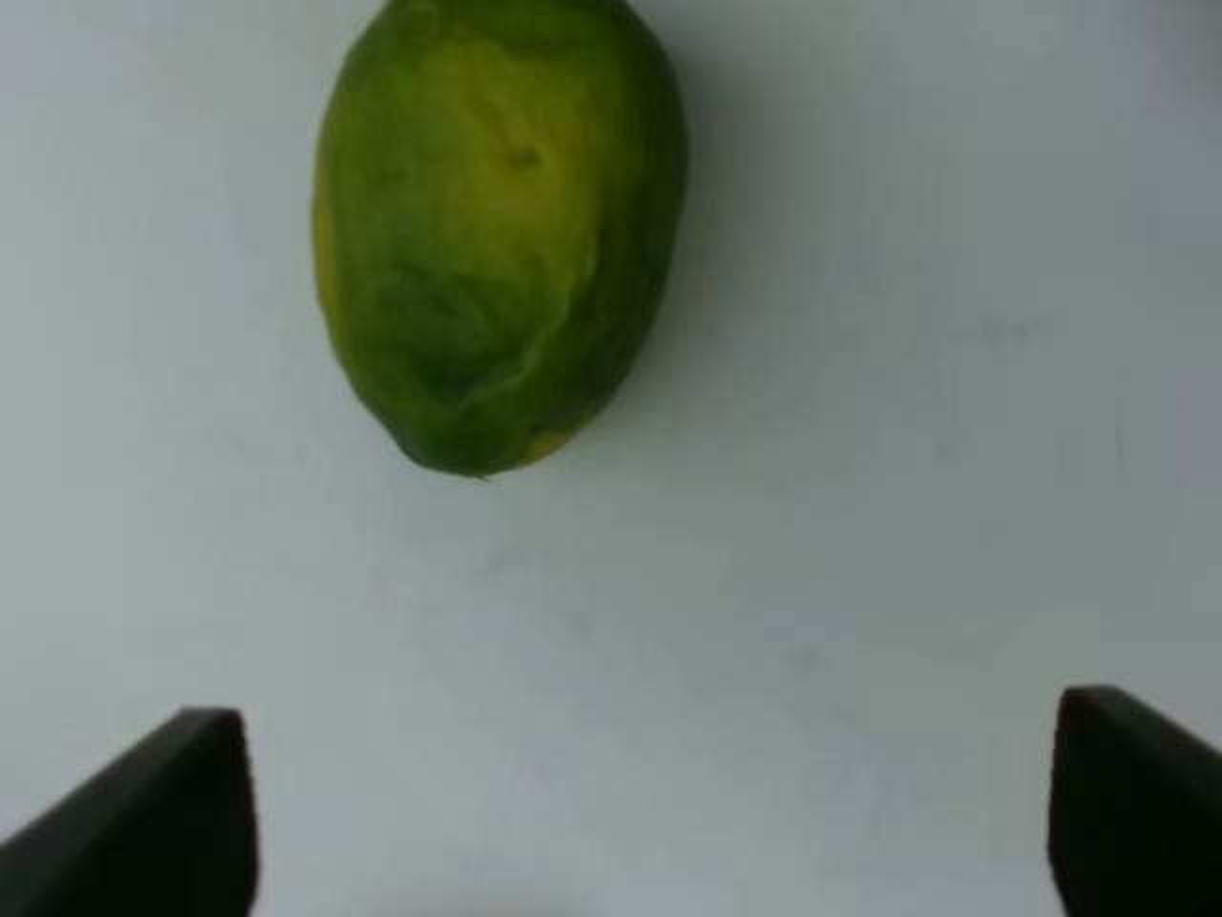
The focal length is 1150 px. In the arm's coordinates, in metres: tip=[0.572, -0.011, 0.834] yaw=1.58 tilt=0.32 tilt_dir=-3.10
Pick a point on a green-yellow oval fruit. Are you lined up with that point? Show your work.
Green-yellow oval fruit: at (503, 176)
Going straight down, the gripper lands at: (638, 578)
Error right in the picture ≈ -0.020 m
Error up in the picture ≈ 0.069 m
Picture right, in the arm's axes = (cos(yaw), sin(yaw)) = (cos(1.58), sin(1.58)) = (-0.009, 1.000)
Picture up, in the arm's axes = (-sin(yaw), cos(yaw)) = (-1.000, -0.009)
Move = error right * picture right + error up * picture up = -0.020 * (-0.009, 1.000) + 0.069 * (-1.000, -0.009) = (-0.069, -0.021) m
Goal = tip + move = (0.572, -0.011) + (-0.069, -0.021) = (0.503, -0.032) m
Distance to move = sqrt((-0.069)^2 + (-0.021)^2) = 0.072 m
Lined up (within 0.02 m)? 0.072 >= 0.02, so no
